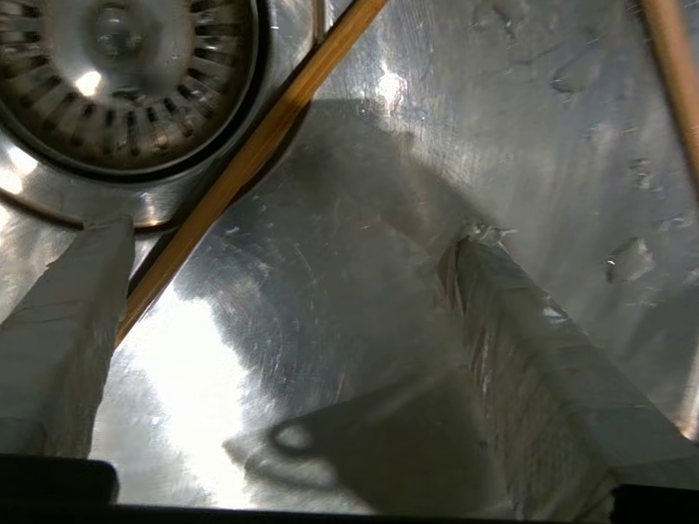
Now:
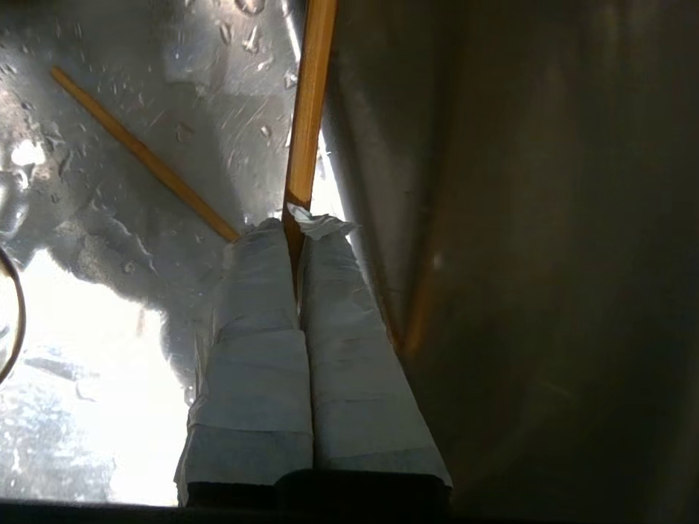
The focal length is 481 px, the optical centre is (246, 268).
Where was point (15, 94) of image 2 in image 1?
out of view
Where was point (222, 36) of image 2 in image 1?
out of view
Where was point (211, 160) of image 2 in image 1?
out of view
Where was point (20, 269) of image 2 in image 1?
out of view
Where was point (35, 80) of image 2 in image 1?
out of view
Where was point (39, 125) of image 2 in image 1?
out of view
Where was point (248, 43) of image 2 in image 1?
out of view
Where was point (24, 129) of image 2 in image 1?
out of view
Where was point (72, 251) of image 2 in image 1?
out of view
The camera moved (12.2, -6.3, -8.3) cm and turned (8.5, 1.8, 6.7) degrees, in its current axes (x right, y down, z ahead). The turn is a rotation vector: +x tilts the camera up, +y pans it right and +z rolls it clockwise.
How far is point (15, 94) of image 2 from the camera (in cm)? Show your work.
Match in image 1: out of view, so can't triangulate
Estimated depth ≈ 22.9 cm
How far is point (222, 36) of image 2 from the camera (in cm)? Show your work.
Match in image 1: out of view, so can't triangulate
Estimated depth ≈ 24.7 cm
